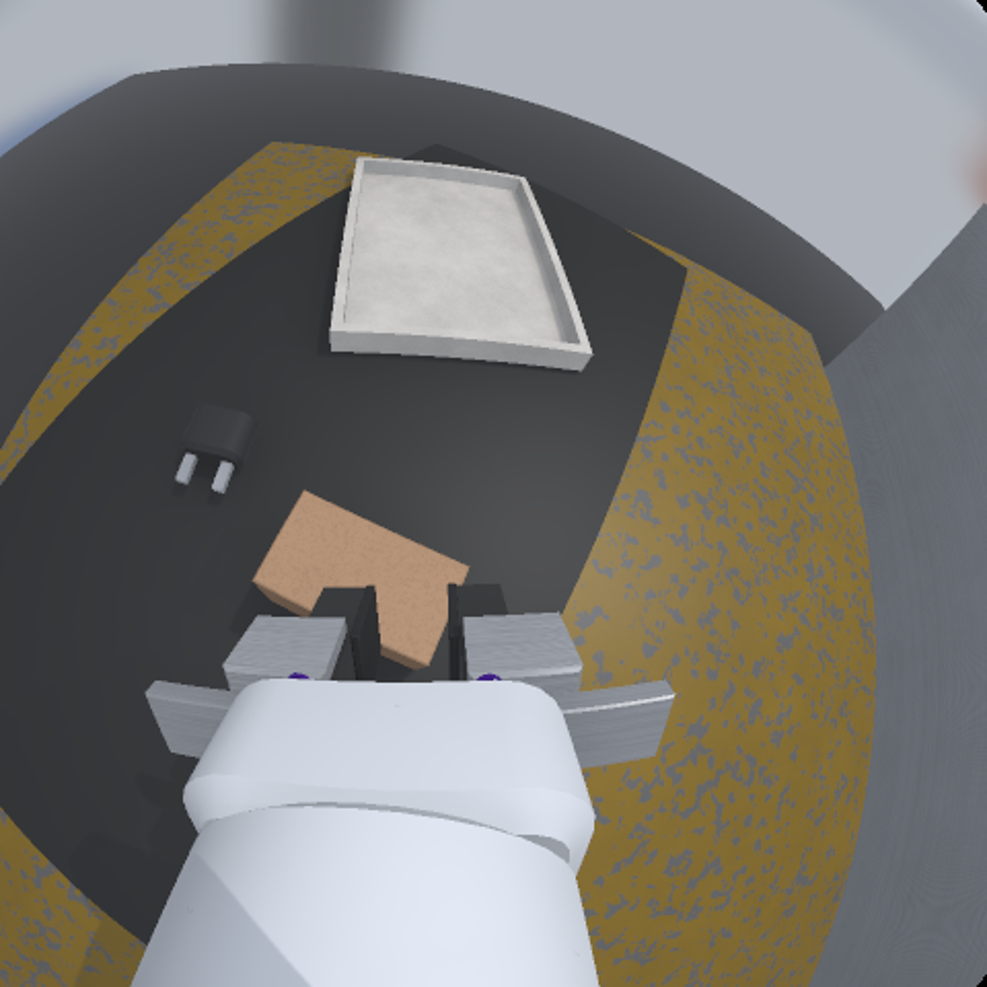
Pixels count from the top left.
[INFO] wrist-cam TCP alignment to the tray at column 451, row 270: Right 16 millimeters, up 152 millimeters.
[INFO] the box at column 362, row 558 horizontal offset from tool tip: Left 23 millimeters.
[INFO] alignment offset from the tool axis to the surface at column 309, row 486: Left 61 millimeters, up 13 millimeters.
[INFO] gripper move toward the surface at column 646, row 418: Right 153 millimeters, up 45 millimeters, forward 183 millimeters.
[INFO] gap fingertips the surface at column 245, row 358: 210 millimeters.
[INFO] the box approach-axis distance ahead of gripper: 50 millimeters.
